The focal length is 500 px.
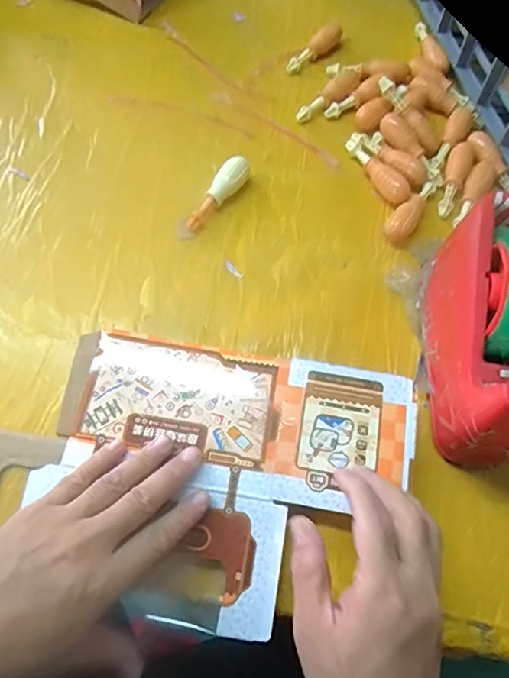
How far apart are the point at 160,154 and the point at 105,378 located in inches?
10.75

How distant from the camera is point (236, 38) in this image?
63.0cm

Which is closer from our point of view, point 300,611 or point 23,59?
point 300,611

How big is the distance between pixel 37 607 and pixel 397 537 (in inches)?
8.22

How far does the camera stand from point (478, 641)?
13.88 inches

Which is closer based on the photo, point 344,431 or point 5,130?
point 344,431

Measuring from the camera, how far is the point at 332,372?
409 mm

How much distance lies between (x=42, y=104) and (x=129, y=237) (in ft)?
0.70

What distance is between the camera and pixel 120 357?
1.326ft

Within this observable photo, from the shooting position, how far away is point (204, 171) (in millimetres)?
528

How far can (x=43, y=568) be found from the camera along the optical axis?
288 millimetres

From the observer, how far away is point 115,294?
17.95 inches

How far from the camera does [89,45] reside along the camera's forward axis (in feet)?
1.98

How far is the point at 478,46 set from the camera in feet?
1.90

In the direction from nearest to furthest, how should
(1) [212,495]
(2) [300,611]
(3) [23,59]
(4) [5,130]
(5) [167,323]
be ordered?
(2) [300,611]
(1) [212,495]
(5) [167,323]
(4) [5,130]
(3) [23,59]

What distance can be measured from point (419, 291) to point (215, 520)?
0.27 m

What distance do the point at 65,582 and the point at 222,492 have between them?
119 millimetres

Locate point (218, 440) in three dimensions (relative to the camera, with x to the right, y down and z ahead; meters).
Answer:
(-0.027, 0.078, 0.381)

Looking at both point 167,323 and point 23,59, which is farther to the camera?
point 23,59

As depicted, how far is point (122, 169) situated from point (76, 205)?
0.07 metres

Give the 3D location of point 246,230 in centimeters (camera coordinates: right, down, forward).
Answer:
(-0.8, -11.0, 49.9)

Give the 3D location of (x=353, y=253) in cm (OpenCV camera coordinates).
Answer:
(9.9, -8.5, 49.4)

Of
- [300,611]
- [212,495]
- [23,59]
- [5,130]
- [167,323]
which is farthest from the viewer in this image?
[23,59]
